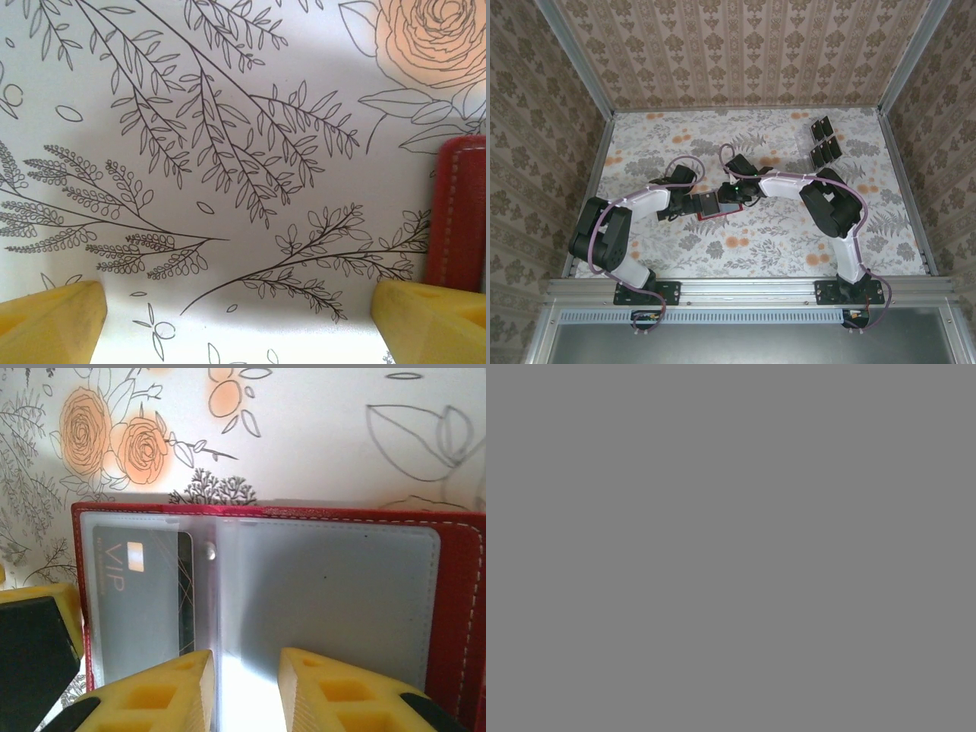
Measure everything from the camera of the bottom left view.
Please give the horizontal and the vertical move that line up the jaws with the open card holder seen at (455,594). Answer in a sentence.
Along its own axes, the gripper should go toward the open card holder seen at (455,594) by 4.8 centimeters to the right and 3.3 centimeters up.

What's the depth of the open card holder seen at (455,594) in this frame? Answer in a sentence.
The z-distance from the camera to the open card holder seen at (455,594) is 6.9 centimeters.

